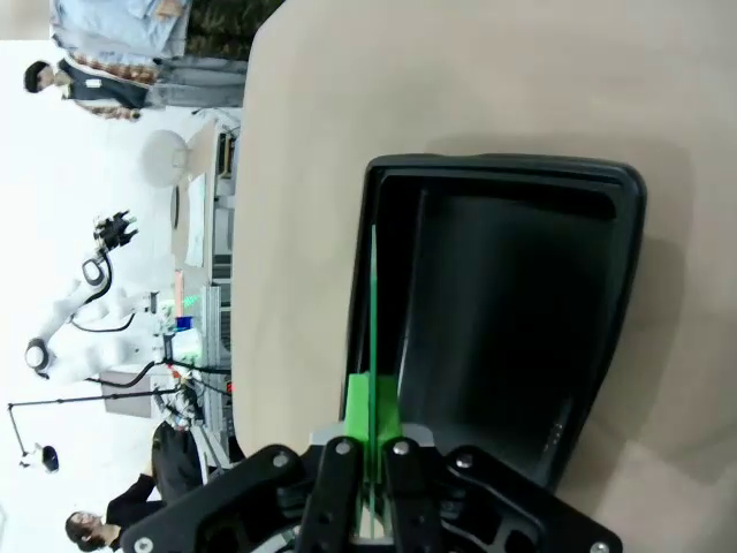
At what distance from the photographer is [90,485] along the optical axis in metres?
2.24

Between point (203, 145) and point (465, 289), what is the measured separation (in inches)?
59.79

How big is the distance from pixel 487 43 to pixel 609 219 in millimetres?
107

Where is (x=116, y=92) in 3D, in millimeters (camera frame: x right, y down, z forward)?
(-1331, -1040, 1725)

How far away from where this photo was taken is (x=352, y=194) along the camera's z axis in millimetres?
274

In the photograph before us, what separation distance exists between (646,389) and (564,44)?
13.7cm

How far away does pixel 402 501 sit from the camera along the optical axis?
8.6cm

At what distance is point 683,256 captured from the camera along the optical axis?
0.348ft

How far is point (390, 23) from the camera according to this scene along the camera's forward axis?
0.23 meters

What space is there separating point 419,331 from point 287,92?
286 mm

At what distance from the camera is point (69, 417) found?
220.1cm

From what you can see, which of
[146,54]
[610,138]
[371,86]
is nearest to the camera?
[610,138]

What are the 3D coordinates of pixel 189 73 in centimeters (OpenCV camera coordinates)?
(-94.3, -114.0, 183.2)

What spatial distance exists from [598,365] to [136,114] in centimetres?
245.9

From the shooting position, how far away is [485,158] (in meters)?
0.14

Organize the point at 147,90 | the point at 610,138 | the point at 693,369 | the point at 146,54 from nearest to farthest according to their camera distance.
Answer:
the point at 693,369, the point at 610,138, the point at 146,54, the point at 147,90

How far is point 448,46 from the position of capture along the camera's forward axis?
18.9 cm

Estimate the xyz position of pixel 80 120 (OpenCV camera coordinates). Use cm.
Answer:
(-186.4, -109.0, 204.7)

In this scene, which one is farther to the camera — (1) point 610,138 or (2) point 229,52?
(2) point 229,52

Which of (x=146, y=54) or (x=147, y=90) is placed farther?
(x=147, y=90)

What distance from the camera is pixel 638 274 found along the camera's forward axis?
0.12m

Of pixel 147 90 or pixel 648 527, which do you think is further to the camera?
pixel 147 90

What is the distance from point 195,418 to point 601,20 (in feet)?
6.09
